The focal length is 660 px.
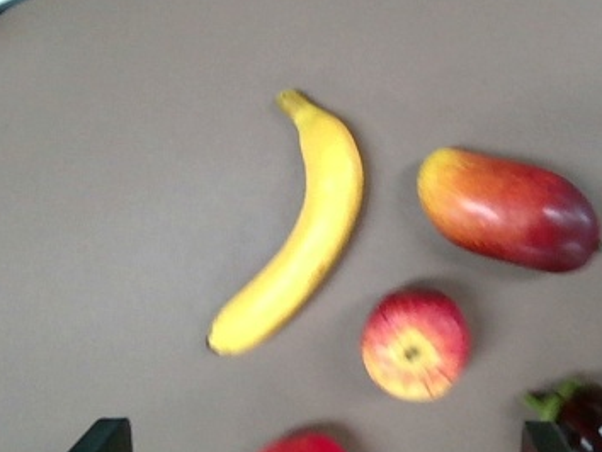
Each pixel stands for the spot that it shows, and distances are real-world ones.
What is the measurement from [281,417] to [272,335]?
61mm

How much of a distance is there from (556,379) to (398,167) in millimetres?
184

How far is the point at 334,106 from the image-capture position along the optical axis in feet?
1.533

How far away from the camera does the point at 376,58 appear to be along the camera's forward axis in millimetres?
458

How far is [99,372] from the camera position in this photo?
1.722 ft

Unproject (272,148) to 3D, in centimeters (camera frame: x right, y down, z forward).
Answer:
(-2.0, -5.6, 48.0)

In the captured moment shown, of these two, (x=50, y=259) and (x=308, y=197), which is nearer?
(x=308, y=197)

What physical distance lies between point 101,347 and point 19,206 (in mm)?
126

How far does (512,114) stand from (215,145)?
0.214 metres

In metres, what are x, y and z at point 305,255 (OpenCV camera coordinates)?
(0.004, 0.020, 0.445)

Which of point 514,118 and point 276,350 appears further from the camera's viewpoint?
point 276,350

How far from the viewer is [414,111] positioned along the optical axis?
0.454 meters

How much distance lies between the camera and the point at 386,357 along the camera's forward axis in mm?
408

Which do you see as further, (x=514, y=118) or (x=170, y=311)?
(x=170, y=311)

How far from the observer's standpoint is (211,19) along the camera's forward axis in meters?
0.484

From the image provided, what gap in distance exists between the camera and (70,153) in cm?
51.7

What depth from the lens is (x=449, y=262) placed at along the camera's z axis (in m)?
0.456

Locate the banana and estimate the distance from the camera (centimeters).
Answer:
(298, 226), 44.9 centimeters
